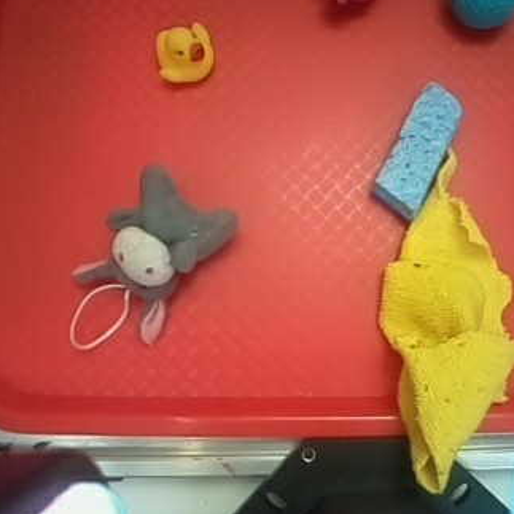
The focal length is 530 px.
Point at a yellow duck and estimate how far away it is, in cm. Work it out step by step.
Location: (186, 51)
Endpoints: (179, 26), (190, 83)
Size in the image = √((190 − 179)² + (83 − 26)²) = 58 px
Physical size ≈ 3.4 cm
Depth = focal length × physical size / size in the image = 530 × 3.4 / 58 = 31.1 cm
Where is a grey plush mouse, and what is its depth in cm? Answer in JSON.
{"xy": [153, 245], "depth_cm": 27.1}
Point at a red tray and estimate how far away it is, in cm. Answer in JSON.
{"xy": [287, 346], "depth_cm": 30.1}
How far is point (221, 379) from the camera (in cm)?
29.9
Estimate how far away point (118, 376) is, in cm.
29.8
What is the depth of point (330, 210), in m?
0.307
